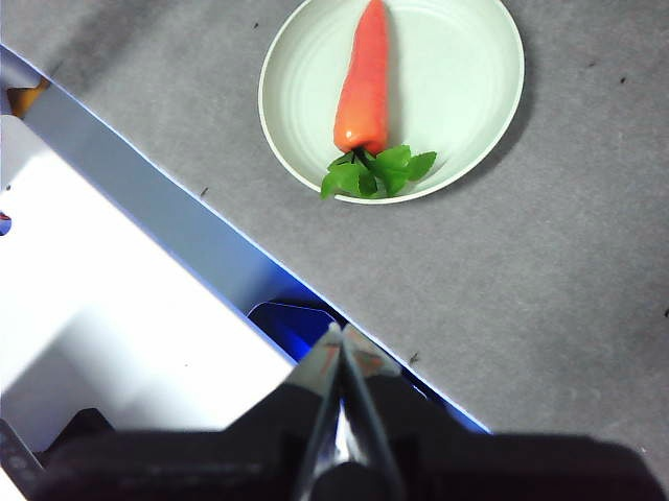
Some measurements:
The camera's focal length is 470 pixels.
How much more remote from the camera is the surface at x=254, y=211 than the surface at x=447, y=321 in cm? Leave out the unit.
5.4
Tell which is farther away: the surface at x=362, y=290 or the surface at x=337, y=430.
surface at x=362, y=290
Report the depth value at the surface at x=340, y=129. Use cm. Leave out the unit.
34.4
